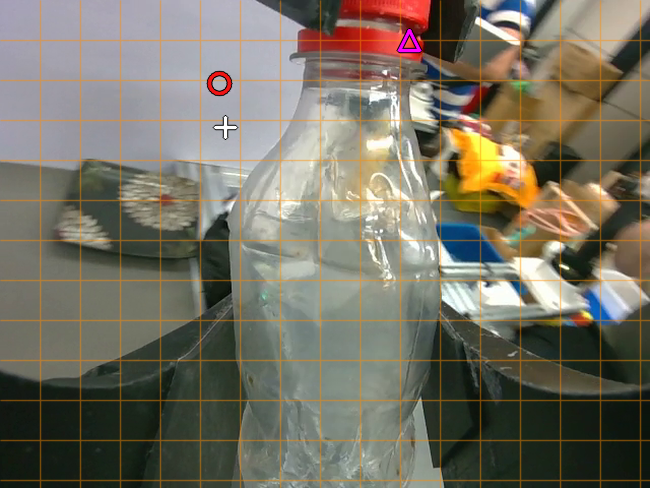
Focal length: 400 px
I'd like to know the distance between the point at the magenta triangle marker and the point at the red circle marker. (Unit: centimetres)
67.8 centimetres
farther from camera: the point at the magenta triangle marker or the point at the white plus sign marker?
The point at the white plus sign marker
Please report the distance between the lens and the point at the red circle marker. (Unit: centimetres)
68.5 centimetres
